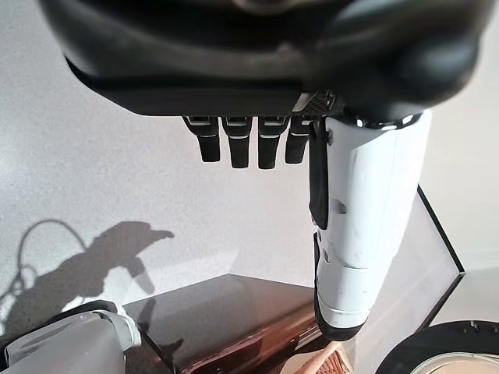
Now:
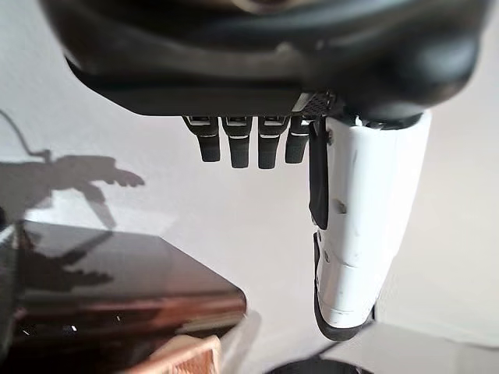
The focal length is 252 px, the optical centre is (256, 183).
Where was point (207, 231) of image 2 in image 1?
[266, 252]
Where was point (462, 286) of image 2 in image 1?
out of view
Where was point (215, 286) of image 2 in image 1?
[302, 297]
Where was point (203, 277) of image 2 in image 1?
[287, 294]
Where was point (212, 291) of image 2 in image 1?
[303, 302]
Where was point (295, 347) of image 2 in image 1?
[394, 329]
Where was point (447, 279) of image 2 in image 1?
out of view
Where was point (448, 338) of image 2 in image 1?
out of view
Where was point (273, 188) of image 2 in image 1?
[307, 189]
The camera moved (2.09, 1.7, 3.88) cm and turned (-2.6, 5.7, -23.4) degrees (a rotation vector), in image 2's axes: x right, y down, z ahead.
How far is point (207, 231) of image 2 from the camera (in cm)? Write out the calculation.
Match in image 1: (266, 252)
Lens distortion: small
Corrected for the turn = (266, 252) rotated by (2.6, -5.7, 23.4) degrees = (216, 234)
Parallax in x = 216 - 207 = 9 px, too small to triangulate
Estimated depth: about 77.3 cm
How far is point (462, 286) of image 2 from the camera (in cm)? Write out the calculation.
Match in image 1: out of view, so can't triangulate
Estimated depth: about 137.0 cm
